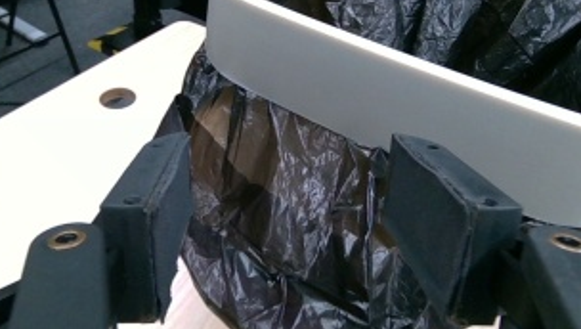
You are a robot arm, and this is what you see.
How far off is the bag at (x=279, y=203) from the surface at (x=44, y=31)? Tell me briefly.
My estimate is 204.2 cm.
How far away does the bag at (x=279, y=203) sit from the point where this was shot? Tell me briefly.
Somewhere near 14.5 cm.
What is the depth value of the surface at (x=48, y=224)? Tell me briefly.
Estimated at 40.5 cm.
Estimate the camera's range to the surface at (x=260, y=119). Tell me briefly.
15.6 cm, roughly.
